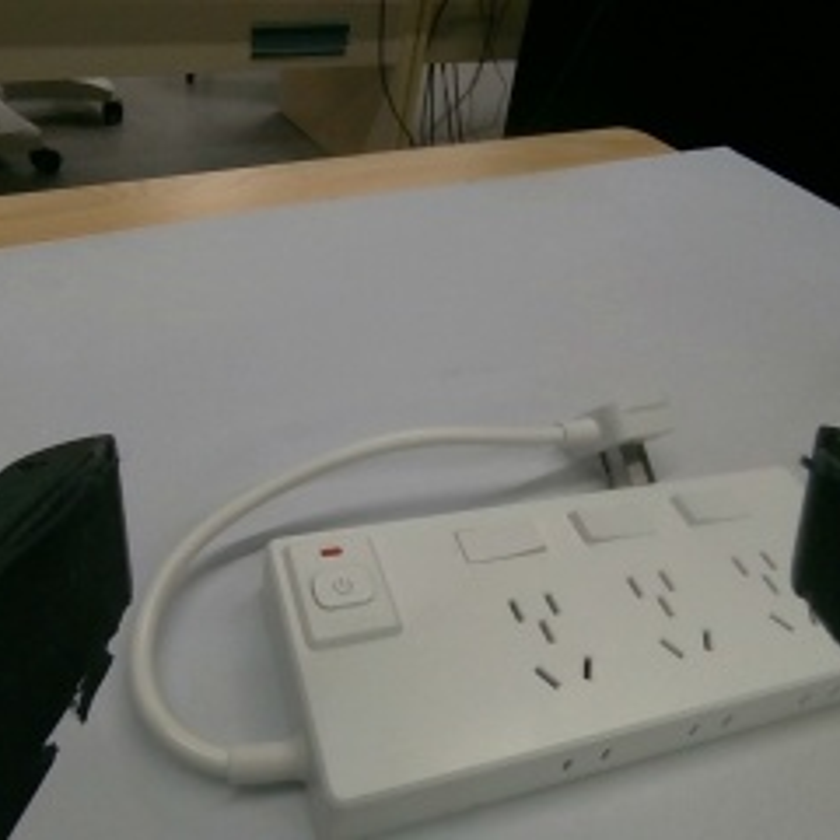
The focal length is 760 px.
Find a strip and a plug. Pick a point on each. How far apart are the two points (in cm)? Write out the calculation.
Strip: pixel (551, 638), depth ≈ 23.1 cm
Plug: pixel (617, 435), depth ≈ 29.9 cm
Offset across the image ≈ 7.3 cm
Depth offset = 29.9 - 23.1 = 6.8 cm
Straight-line distance = √(offset across the image² + depth offset²) = √(7.3² + 6.8²) = 10.0 cm
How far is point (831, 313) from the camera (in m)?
0.463
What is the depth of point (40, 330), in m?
0.344
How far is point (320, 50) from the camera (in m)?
1.518
